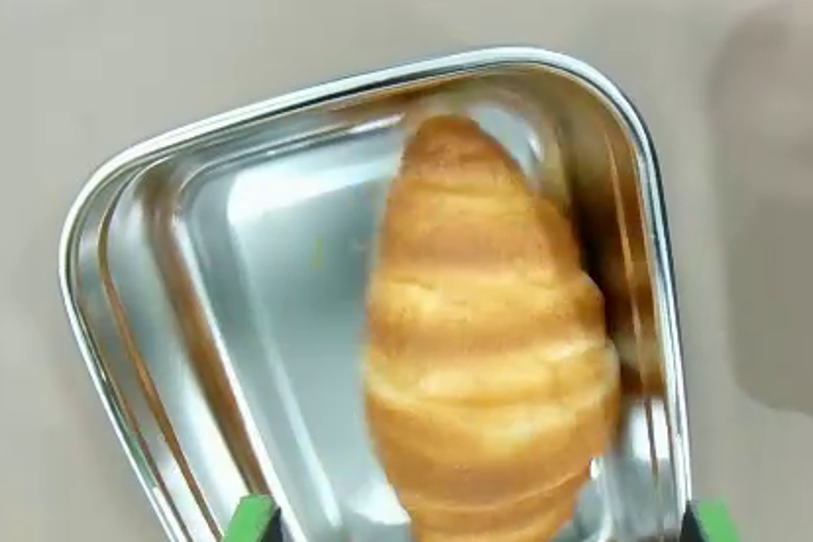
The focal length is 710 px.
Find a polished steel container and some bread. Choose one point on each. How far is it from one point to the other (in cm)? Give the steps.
Polished steel container: at (126, 340), depth ≈ 15.0 cm
Bread: at (489, 399), depth ≈ 16.4 cm
Gap in the image plane ≈ 8.5 cm
Depth gap = 16.4 - 15.0 = 1.4 cm
Total distance = √(gap in the image plane² + depth gap²) = √(8.5² + 1.4²) = 8.6 cm
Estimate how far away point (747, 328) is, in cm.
22.1
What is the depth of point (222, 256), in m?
0.188
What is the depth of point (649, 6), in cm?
18.1
